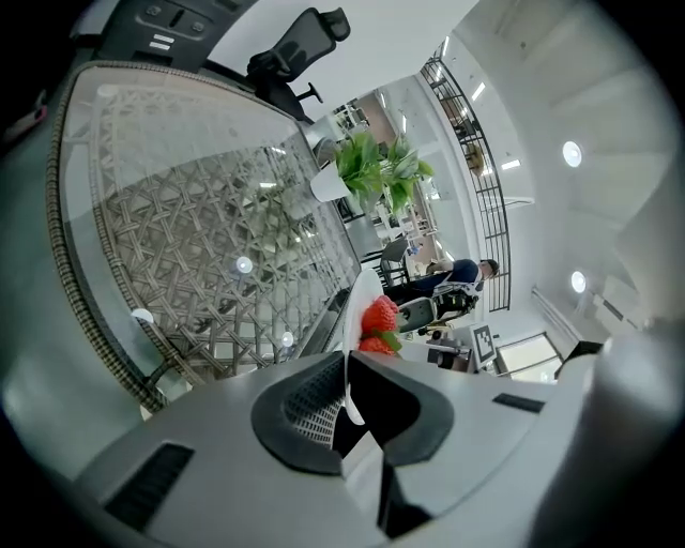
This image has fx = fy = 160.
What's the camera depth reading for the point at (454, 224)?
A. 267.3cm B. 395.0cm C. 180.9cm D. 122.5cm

B.

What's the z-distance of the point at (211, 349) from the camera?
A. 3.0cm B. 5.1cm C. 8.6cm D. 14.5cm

D.

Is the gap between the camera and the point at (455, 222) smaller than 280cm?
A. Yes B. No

B.

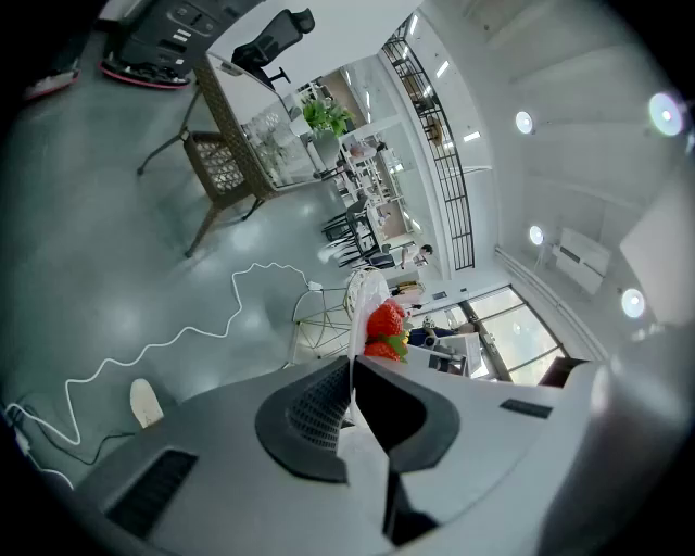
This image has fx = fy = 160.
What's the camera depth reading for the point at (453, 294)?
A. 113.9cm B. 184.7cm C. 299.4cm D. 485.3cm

D.

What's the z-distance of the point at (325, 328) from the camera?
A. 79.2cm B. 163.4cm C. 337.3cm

B.

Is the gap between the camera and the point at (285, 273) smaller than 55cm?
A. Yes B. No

B.

